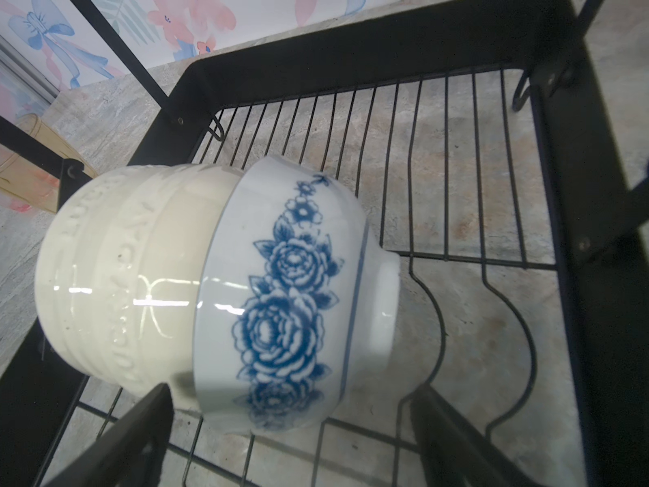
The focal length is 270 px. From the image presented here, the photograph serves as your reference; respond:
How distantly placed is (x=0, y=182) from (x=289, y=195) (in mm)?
336

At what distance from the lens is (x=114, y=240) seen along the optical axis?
9.1cm

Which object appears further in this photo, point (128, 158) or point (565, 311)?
point (128, 158)

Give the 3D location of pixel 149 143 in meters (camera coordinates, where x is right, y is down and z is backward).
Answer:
(-0.148, -0.079, -0.213)

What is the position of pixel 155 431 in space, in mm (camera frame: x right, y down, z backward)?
(-50, 52, -75)

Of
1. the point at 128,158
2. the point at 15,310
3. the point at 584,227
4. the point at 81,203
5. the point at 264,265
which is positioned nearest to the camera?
the point at 264,265

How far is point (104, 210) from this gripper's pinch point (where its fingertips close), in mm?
100

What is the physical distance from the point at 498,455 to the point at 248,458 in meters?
0.143

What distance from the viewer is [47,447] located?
155mm

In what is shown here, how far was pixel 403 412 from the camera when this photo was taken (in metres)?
0.154

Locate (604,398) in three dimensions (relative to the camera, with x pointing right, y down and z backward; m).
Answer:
(0.101, 0.053, -0.113)

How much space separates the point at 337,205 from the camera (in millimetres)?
97

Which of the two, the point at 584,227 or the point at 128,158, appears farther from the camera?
the point at 128,158

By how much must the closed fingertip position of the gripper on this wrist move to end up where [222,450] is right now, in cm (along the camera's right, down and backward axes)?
(-5.1, 7.0, -6.9)

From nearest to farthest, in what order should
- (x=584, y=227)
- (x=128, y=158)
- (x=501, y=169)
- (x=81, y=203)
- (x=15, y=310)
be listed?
(x=81, y=203) → (x=584, y=227) → (x=501, y=169) → (x=15, y=310) → (x=128, y=158)

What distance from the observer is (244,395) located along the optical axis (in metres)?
0.081

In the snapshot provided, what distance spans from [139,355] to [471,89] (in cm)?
28.6

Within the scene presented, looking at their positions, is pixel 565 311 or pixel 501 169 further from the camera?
pixel 501 169

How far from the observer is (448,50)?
21.3 cm

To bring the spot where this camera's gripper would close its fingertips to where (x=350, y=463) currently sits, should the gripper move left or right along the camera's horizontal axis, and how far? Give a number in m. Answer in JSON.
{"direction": "right", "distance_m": 0.026}

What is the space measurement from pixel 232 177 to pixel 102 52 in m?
0.595

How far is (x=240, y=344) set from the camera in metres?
0.077

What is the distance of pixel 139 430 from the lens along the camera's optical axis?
0.224ft

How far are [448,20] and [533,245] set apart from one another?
15.1 cm

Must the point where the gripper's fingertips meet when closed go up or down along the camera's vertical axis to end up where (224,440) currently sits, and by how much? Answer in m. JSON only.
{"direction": "down", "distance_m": 0.065}

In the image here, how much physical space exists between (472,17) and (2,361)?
492 millimetres

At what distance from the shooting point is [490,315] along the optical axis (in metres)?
0.167
